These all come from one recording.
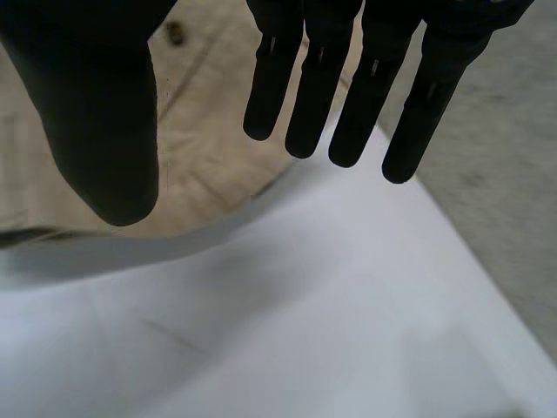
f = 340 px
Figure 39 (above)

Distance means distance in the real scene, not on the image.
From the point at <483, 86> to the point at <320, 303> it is 40.9 cm.
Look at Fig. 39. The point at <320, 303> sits 41.3 cm from the camera.
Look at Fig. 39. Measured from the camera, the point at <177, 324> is 35.2 cm away.
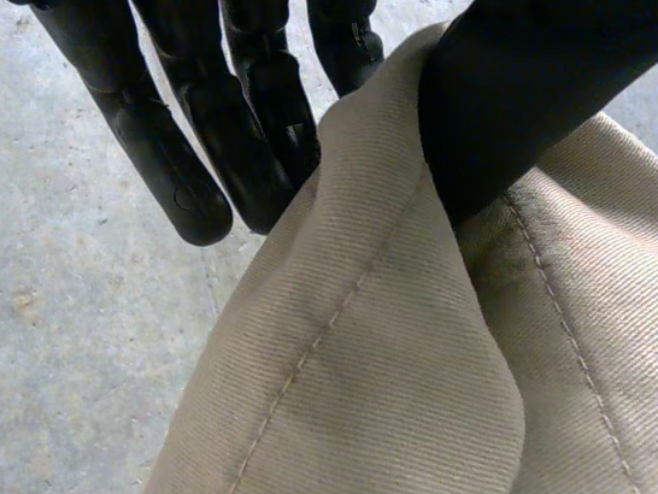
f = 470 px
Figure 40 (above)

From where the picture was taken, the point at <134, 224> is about 67.6 cm away.
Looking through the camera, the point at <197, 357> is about 71.0 cm away.
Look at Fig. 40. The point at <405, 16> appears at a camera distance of 92.7 cm.
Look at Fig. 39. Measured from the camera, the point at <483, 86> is 51.5 cm away.
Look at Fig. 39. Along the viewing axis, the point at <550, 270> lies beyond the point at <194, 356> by 14.6 cm.
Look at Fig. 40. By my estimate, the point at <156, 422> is 67.8 cm from the camera.
